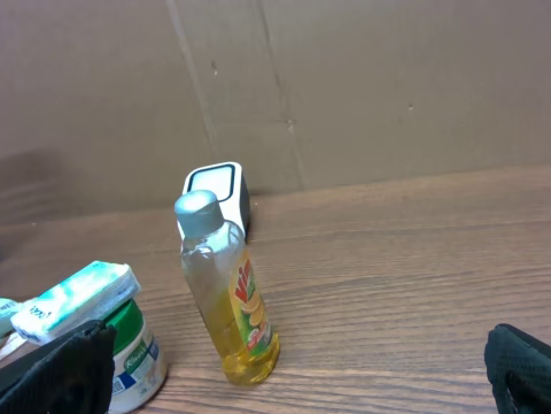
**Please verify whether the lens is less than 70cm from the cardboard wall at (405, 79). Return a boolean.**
true

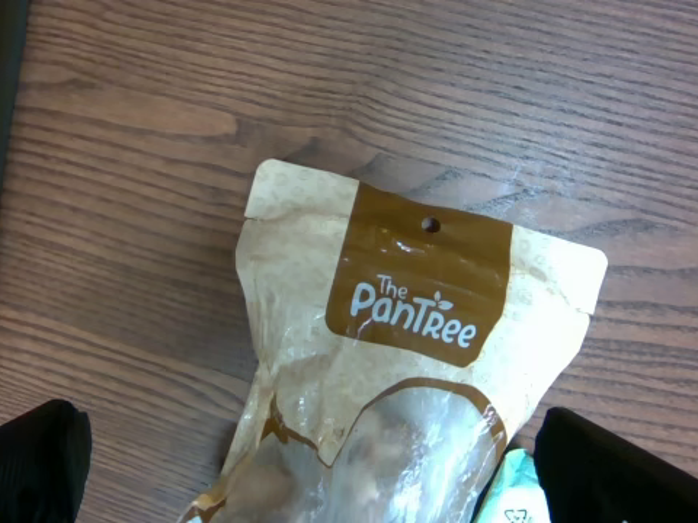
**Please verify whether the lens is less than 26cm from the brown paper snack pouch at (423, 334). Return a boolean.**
true

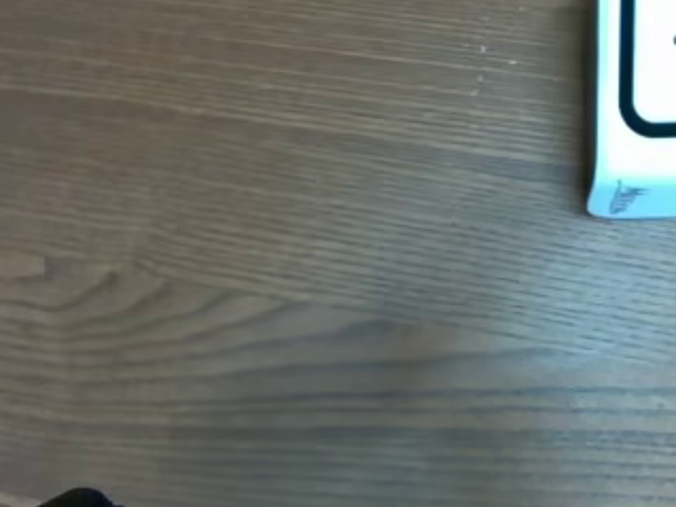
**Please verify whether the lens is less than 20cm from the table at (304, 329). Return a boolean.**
false

